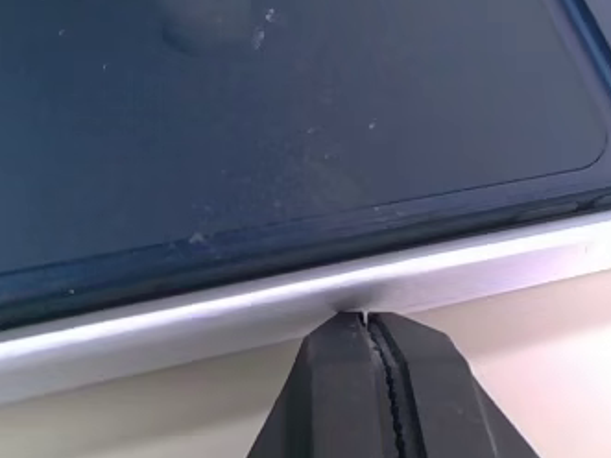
what depth is the surface at x=107, y=161 at
Answer in a sentence.
Answer:
Seen from the camera, the surface at x=107, y=161 lies at a depth of 0.090 m.
what depth is the surface at x=133, y=342 at
Answer in a sentence.
Answer:
Seen from the camera, the surface at x=133, y=342 lies at a depth of 0.087 m.
what depth is the surface at x=207, y=108 at
Answer in a sentence.
Answer:
Seen from the camera, the surface at x=207, y=108 lies at a depth of 0.097 m.
what depth is the surface at x=491, y=423 at
Answer in a sentence.
Answer:
Seen from the camera, the surface at x=491, y=423 lies at a depth of 0.069 m.
what depth is the surface at x=216, y=274 at
Answer in a sentence.
Answer:
Seen from the camera, the surface at x=216, y=274 lies at a depth of 0.088 m.
what depth is the surface at x=552, y=172 at
Answer in a sentence.
Answer:
Seen from the camera, the surface at x=552, y=172 lies at a depth of 0.106 m.
the depth at the surface at x=87, y=272? Answer in a sentence.
Answer:
The estimated depth of the surface at x=87, y=272 from the camera is 0.084 m.
How far is the surface at x=207, y=108 from the surface at x=87, y=272? Answer in a sentence.
Answer:
The real-world distance between the surface at x=207, y=108 and the surface at x=87, y=272 is approximately 0.028 m.
